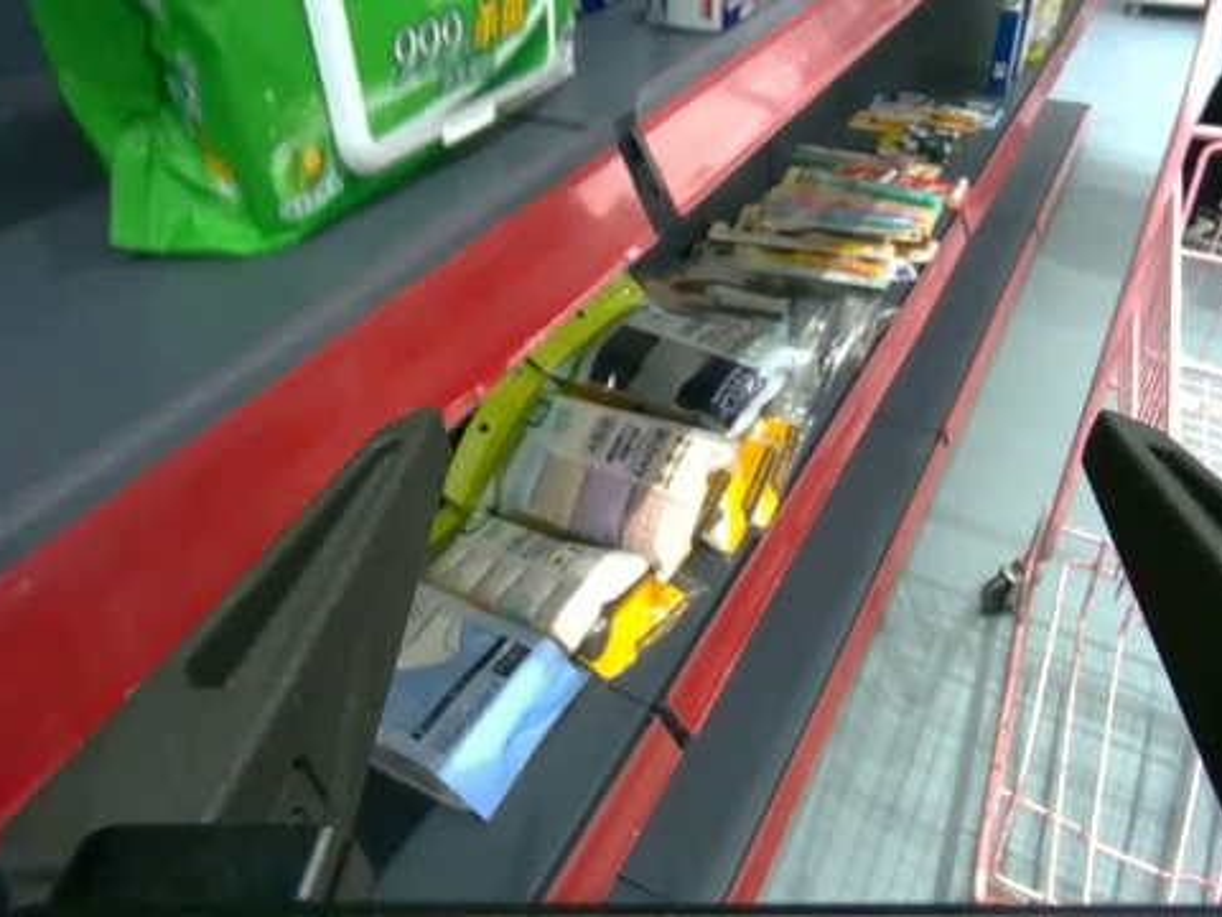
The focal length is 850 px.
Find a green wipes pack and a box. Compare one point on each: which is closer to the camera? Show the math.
Green wipes pack: at (266, 105), depth ≈ 24.4 cm
Box: at (487, 678), depth ≈ 58.6 cm
Comparison: 24.4 < 58.6
Answer: green wipes pack
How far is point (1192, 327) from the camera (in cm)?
175.3
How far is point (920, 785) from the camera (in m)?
1.088
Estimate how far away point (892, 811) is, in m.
1.063
